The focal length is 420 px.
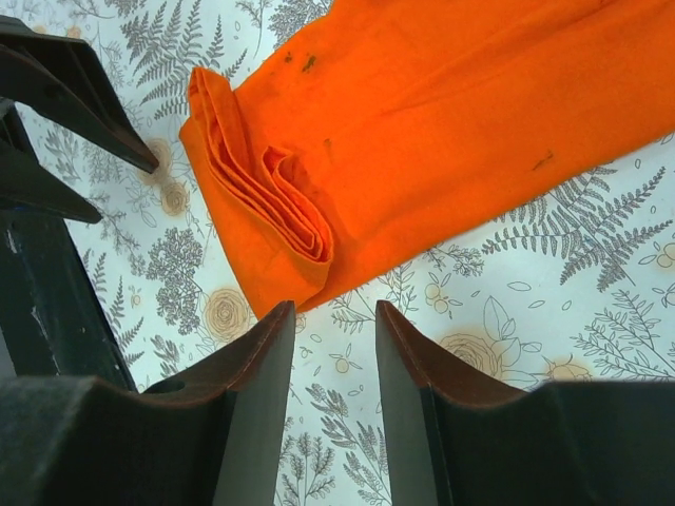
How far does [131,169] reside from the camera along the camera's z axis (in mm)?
355

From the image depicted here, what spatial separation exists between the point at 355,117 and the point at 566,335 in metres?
0.183

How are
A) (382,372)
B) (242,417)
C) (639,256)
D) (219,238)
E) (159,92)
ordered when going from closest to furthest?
(242,417) < (382,372) < (639,256) < (219,238) < (159,92)

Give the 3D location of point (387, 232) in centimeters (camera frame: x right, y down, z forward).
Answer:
(3.1, -1.6, 25.7)

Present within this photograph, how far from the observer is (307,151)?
28.2 cm

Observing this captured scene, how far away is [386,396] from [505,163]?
0.173 meters

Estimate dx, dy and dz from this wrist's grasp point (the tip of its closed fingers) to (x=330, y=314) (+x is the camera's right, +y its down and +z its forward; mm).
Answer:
(-4, 19, 129)

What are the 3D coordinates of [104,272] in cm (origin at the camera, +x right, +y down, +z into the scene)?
(-20.4, 1.3, 35.9)

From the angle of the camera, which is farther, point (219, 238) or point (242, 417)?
point (219, 238)

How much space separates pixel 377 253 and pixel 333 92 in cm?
11.5

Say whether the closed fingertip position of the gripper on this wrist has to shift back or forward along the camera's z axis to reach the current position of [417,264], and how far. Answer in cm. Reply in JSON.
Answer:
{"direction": "forward", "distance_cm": 11.0}

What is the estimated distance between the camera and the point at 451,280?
251 mm

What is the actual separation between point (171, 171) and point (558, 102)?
282 mm

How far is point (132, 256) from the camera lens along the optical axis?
34.8 centimetres

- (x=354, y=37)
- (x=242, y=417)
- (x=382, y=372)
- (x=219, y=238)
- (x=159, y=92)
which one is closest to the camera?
(x=242, y=417)

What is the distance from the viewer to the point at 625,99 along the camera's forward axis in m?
0.217

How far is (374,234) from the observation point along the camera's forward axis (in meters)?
0.259

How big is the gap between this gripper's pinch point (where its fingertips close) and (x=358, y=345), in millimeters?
127

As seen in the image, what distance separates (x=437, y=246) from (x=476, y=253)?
0.077ft

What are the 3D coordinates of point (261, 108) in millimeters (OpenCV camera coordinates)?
(-56, -109, 300)

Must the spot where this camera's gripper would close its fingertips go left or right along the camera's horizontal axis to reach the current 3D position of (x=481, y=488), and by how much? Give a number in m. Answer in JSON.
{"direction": "right", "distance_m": 0.019}

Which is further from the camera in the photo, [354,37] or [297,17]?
[297,17]

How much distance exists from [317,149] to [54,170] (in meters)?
0.283

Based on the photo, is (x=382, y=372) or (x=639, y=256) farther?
(x=639, y=256)

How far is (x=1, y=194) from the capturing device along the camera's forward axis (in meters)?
0.222

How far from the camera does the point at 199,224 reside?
1.063 feet

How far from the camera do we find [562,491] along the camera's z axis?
33mm
